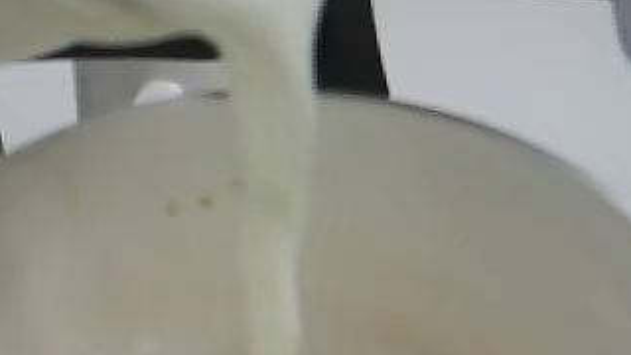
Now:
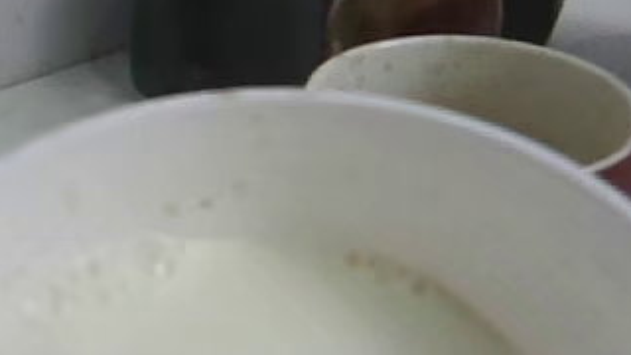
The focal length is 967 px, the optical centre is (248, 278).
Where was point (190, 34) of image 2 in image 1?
out of view
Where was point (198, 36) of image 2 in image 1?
out of view
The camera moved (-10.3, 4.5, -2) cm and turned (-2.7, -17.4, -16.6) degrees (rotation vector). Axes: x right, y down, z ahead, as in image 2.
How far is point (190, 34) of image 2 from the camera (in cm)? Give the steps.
In image 1: out of view, so can't triangulate
Estimated depth ≈ 39.0 cm
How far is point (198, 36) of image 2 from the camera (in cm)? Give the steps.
In image 1: out of view, so can't triangulate
Estimated depth ≈ 39.2 cm
